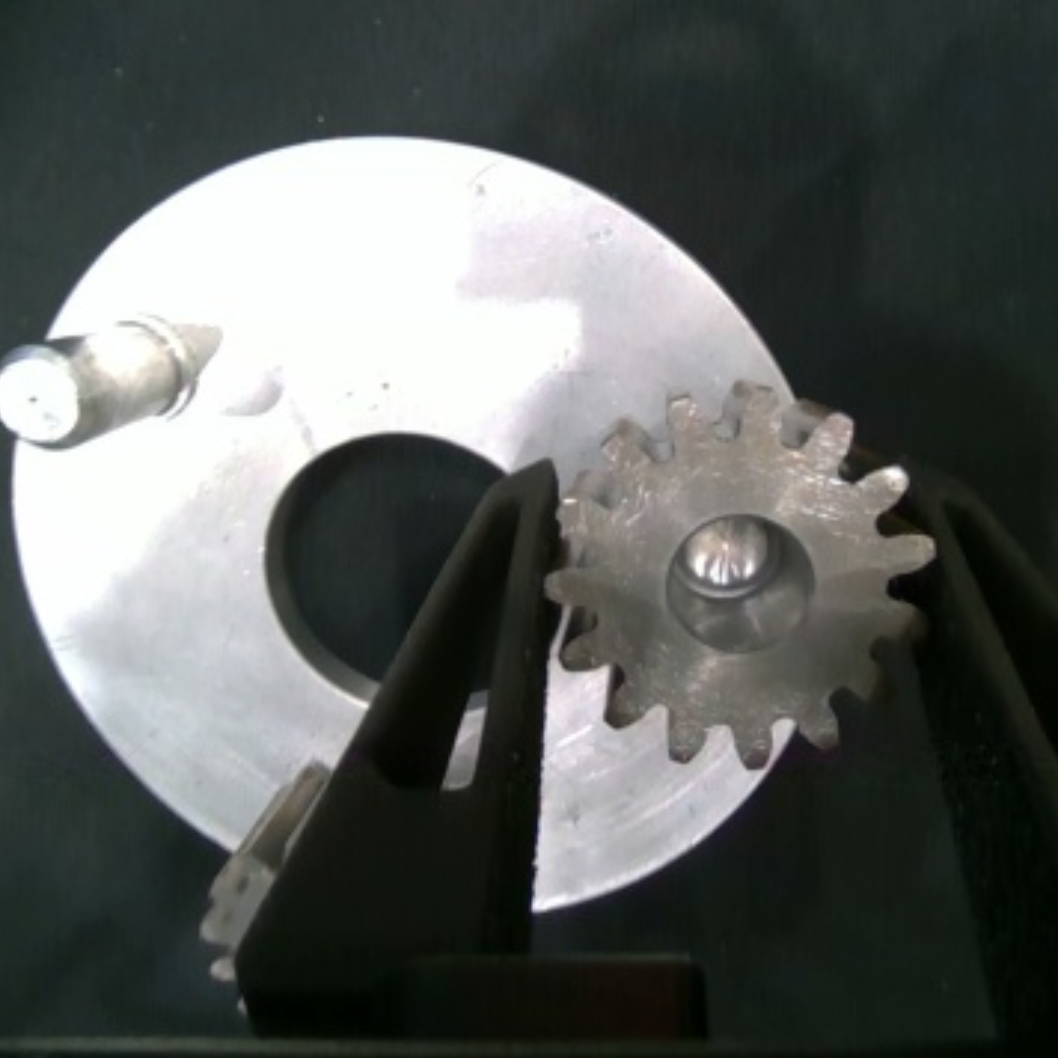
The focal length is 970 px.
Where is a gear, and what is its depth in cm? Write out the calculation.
Position in the image: (753, 643)
Edge pixels: (642, 718), (830, 415)
Span in the image = sqrt((830 - 642)^2 + (718 - 415)^2) = 357 px
Physical span ≈ 3.8 cm
Depth = focal length * physical span / span in the image = 970 * 3.8 / 357 = 10.3 cm
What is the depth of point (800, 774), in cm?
17.5
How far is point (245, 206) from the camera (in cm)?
14.5
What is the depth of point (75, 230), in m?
0.155
